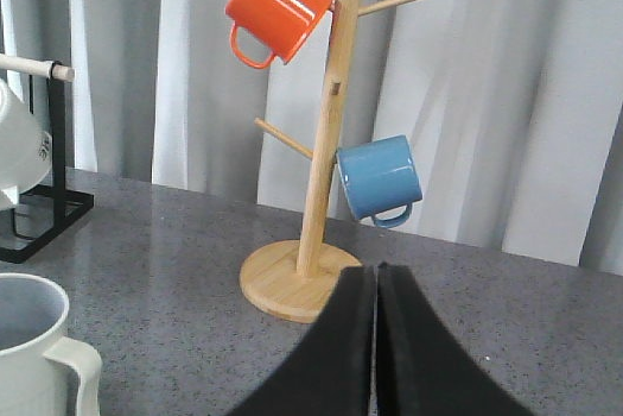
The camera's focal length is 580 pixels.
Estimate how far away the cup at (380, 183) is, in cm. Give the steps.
Real span ≈ 6.7 cm
Edges: (346, 193), (415, 174)
Span in pixels = sqrt((415 - 346)^2 + (193 - 174)^2) = 72 px
Distance = focal length * real span / span in pixels = 580 * 6.7 / 72 = 54.0 cm
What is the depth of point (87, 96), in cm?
70.9
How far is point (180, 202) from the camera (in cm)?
70.8
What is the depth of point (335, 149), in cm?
54.9
